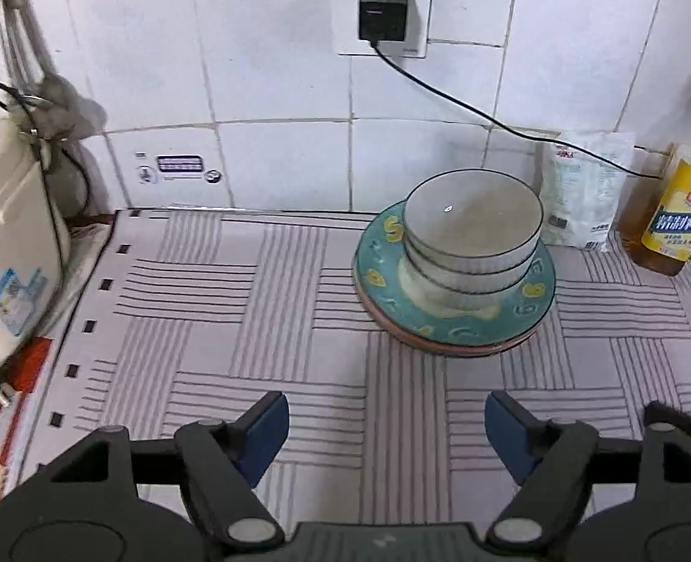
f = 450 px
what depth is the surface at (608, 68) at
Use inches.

Estimated at 15.0 in.

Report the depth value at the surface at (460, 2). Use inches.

The depth is 14.1 in.

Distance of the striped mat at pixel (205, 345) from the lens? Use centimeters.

That's 43.1 cm.

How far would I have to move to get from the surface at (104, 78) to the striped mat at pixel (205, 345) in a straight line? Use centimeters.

I get 32.0 cm.

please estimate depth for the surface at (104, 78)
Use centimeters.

Depth: 42.7 cm.

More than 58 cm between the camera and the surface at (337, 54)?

no

